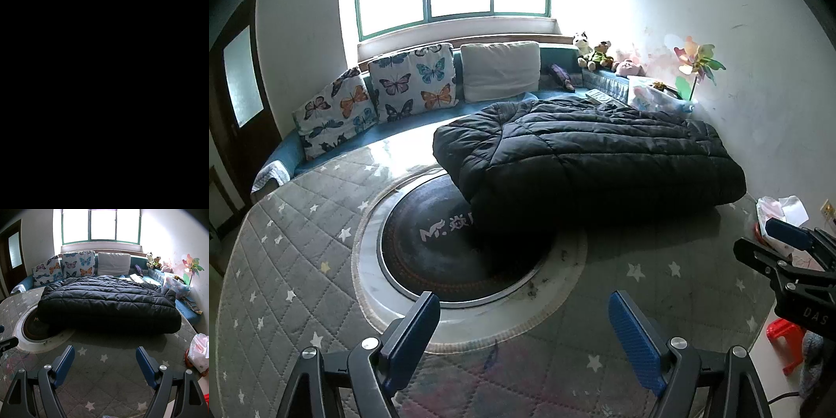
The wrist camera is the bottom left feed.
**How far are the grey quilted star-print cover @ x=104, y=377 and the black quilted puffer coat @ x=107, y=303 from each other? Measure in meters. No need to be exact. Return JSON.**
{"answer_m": 0.18}

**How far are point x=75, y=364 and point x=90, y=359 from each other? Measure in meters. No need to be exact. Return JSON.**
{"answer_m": 0.04}

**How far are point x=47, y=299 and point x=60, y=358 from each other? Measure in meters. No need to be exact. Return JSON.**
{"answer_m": 0.27}

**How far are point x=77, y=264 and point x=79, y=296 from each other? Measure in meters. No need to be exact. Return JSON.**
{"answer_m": 1.73}

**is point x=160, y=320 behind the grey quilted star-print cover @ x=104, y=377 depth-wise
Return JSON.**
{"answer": true}

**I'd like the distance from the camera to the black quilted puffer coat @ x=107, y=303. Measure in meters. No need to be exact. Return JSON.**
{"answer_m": 0.26}

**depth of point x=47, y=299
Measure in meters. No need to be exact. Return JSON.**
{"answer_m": 0.29}

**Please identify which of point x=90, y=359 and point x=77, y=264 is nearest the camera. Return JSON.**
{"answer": "point x=90, y=359"}

